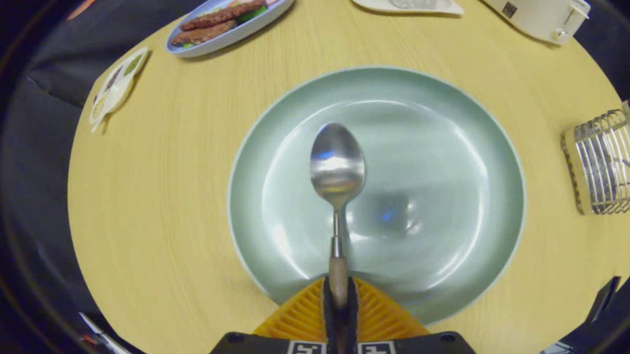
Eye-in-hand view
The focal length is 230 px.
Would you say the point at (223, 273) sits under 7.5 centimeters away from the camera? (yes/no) No.
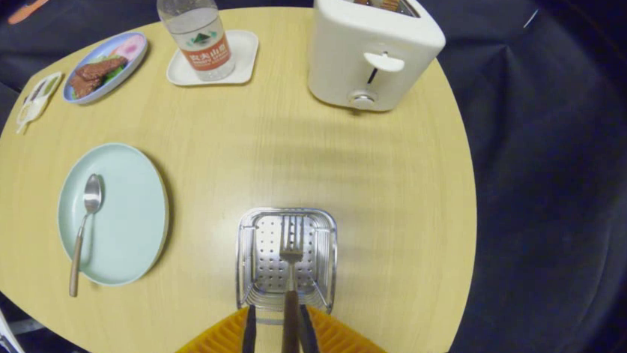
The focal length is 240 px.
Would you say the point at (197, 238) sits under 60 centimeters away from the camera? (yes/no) Yes.
